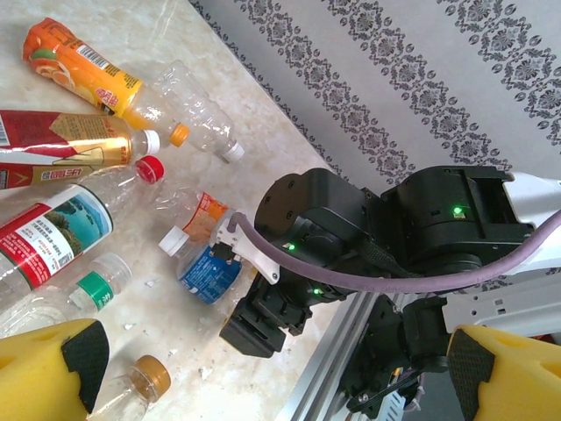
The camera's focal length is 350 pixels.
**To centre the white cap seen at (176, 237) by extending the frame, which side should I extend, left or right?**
Left.

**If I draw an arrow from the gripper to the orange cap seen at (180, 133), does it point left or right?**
Left.

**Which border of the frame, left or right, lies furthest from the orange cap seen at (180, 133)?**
Right.

